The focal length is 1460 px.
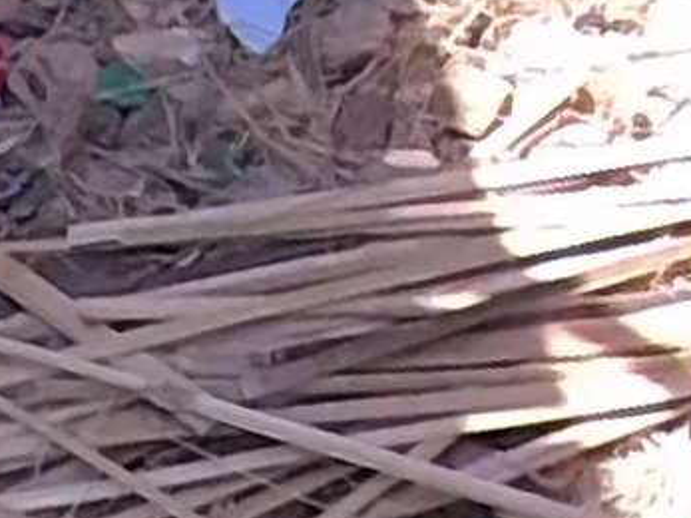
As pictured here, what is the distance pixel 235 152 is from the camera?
3.507ft

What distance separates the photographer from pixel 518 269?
960 millimetres

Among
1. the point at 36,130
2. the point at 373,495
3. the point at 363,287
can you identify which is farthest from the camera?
the point at 36,130

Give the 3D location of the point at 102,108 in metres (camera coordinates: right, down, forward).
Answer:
(-0.181, -0.112, 1.072)

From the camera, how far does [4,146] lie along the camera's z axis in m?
1.059

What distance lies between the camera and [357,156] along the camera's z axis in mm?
1065

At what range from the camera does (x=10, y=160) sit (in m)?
1.059

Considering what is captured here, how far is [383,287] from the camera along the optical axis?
3.060ft

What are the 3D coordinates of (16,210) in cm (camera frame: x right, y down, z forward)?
(-24.1, -3.6, 105.7)

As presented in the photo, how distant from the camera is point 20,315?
93.7 cm

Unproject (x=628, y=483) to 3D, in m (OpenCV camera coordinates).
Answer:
(0.173, 0.137, 0.919)

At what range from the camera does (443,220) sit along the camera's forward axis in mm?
992

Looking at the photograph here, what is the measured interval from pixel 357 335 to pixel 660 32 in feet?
1.388

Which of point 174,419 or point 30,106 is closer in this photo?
point 174,419

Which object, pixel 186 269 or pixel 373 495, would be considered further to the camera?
pixel 186 269

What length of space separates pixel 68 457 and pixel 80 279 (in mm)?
138

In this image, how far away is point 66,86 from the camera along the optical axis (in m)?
1.072

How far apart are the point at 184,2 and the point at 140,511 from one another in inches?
20.70

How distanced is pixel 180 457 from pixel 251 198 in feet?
0.722

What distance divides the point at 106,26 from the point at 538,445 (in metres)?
0.496

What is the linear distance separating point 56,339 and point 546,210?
0.342 meters

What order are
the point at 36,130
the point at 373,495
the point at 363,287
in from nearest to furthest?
the point at 373,495 → the point at 363,287 → the point at 36,130

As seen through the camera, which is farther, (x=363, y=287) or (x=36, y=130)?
(x=36, y=130)
